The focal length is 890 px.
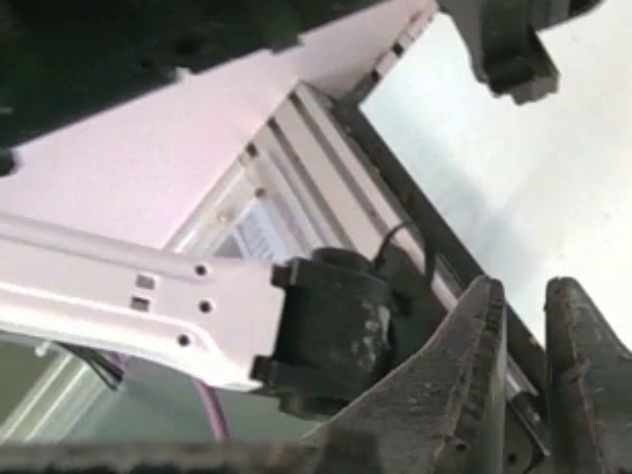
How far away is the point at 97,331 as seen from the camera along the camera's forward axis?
43.9 cm

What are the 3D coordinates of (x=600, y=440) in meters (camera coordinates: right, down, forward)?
(0.025, 0.019, 0.077)

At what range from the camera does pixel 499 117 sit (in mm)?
605

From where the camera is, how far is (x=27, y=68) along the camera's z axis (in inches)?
6.06

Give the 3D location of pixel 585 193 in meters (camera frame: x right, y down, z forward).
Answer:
(0.167, -0.027, 0.532)

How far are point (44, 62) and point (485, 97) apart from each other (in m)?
0.499

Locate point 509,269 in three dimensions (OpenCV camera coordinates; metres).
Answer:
(0.124, 0.021, 0.559)

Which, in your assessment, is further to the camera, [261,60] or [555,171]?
[261,60]

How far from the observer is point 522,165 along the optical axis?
1.893ft

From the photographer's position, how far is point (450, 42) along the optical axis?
0.666 m

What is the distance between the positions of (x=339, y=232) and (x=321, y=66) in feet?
0.574

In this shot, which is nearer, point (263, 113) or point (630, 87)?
point (630, 87)

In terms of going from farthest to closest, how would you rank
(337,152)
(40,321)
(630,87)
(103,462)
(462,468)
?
(337,152), (630,87), (40,321), (462,468), (103,462)

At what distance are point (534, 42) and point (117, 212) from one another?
65.3 cm

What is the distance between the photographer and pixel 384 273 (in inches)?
24.72

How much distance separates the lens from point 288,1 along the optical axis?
0.515 ft

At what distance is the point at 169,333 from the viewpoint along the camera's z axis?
446 mm

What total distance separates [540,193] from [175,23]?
43.7cm

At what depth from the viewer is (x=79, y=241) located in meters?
0.441

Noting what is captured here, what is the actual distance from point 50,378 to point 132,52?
799 millimetres

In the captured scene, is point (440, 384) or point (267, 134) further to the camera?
point (267, 134)

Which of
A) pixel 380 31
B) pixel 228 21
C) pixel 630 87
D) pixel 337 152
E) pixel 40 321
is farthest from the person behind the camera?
pixel 380 31

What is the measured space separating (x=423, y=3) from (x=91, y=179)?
0.311 metres
